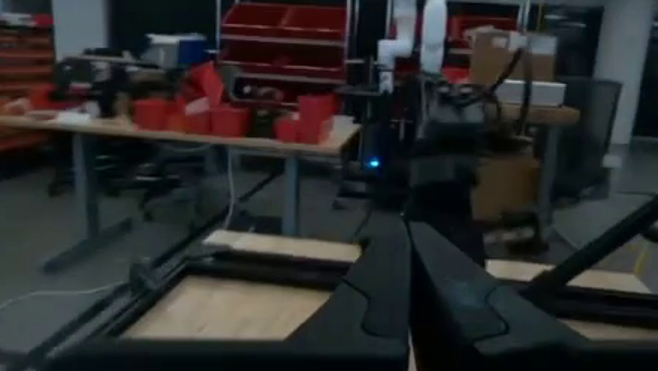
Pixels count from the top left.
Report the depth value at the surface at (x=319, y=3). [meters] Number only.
4.71
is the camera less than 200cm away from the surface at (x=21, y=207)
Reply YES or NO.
NO
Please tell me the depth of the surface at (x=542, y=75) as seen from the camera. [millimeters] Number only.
2373
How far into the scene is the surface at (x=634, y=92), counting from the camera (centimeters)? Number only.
461
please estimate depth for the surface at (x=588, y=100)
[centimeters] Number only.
251
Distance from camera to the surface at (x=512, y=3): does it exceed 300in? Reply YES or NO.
NO
